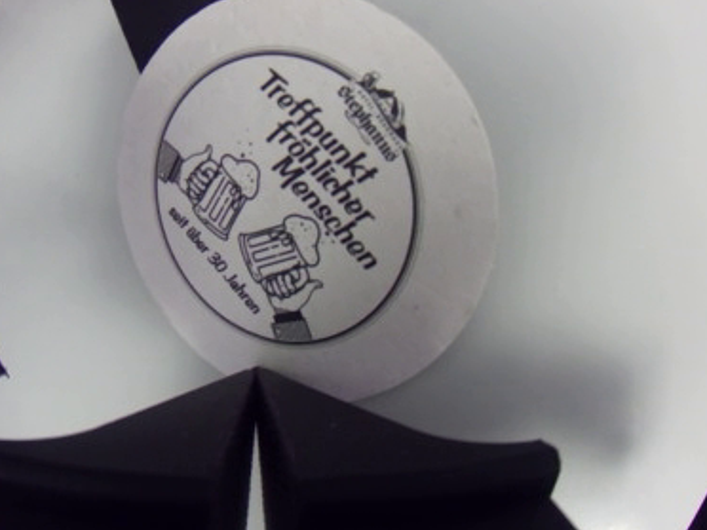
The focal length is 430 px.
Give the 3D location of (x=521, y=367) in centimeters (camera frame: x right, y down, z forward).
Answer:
(4.1, 2.4, 9.7)

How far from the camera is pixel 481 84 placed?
0.374 feet

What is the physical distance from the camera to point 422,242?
0.106 m

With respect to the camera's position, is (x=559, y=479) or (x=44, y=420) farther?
(x=44, y=420)

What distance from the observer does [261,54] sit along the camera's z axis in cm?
10.8

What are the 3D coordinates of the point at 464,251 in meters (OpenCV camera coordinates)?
(0.027, -0.003, 0.104)

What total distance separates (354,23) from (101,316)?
12.8 cm

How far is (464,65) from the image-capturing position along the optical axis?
0.117 metres

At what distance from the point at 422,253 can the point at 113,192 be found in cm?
11.9

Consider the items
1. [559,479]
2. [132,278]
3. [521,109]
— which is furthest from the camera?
[132,278]

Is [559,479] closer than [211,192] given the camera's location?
Yes

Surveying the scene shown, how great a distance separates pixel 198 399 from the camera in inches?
3.75

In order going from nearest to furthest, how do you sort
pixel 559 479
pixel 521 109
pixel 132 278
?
pixel 559 479
pixel 521 109
pixel 132 278

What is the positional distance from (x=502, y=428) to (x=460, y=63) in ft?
0.327

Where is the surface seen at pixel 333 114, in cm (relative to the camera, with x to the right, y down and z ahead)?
(-0.4, -3.9, 10.8)

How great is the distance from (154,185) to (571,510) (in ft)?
0.510

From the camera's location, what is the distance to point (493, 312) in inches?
4.01

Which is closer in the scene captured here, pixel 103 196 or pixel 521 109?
pixel 521 109

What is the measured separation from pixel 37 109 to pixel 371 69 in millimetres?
203

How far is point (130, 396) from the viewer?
4.93 inches

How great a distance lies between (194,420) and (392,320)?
5.6 cm

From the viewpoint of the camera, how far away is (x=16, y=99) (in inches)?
7.83

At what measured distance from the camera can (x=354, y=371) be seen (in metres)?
0.121
